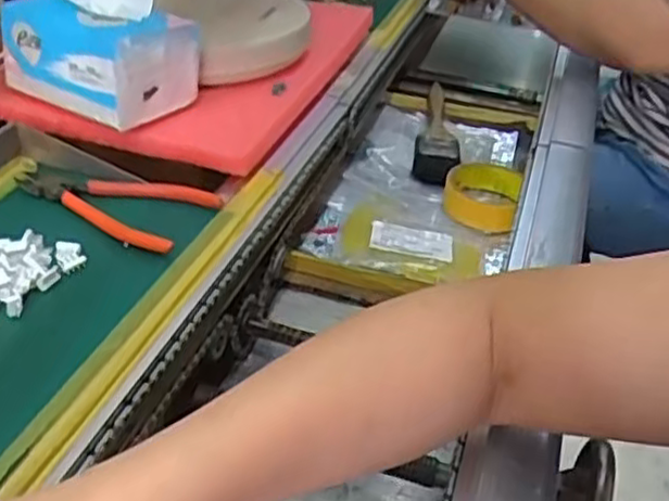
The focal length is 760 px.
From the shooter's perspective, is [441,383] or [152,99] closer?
[441,383]

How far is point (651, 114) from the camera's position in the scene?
35.69 inches

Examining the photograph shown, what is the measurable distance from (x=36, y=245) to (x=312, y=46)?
1.083 ft

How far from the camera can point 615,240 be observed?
93.8 centimetres

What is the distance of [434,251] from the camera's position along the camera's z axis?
2.257 ft

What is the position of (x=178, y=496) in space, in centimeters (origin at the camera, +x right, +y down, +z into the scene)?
(-5.6, 8.9, 27.5)

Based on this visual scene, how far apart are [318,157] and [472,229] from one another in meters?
0.17

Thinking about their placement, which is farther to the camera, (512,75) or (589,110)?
(512,75)

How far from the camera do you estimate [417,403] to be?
0.34 m

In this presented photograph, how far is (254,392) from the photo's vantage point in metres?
0.32

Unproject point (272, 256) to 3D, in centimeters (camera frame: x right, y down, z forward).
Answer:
(-5.0, 0.5, 60.7)

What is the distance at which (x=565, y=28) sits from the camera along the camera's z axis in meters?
0.77

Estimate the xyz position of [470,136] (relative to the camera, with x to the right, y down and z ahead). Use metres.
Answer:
(0.149, -0.126, 0.844)

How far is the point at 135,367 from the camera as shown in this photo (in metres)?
0.44

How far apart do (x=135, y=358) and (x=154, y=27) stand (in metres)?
0.26

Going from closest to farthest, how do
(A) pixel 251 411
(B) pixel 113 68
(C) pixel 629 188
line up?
(A) pixel 251 411 → (B) pixel 113 68 → (C) pixel 629 188

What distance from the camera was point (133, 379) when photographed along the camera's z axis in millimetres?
430

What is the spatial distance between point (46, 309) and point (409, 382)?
245 mm

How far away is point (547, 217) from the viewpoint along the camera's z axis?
1.917 feet

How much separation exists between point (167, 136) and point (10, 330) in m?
0.20

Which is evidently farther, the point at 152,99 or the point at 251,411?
the point at 152,99

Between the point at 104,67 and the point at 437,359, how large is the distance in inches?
13.49

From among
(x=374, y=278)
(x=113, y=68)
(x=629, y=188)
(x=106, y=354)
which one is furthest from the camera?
(x=629, y=188)
